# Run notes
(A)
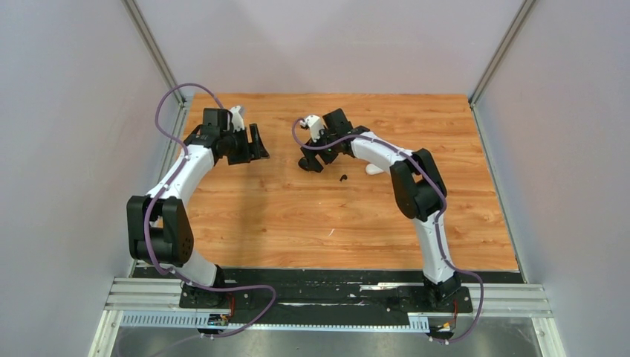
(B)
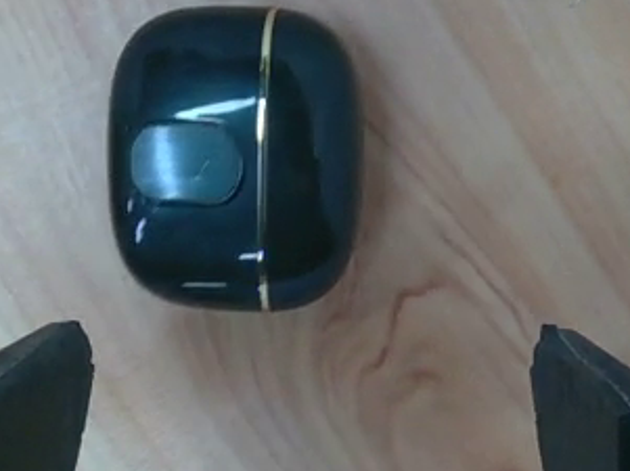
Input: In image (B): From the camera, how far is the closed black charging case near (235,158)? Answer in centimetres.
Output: 14.9 centimetres
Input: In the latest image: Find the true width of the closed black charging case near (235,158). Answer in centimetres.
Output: 4.3 centimetres
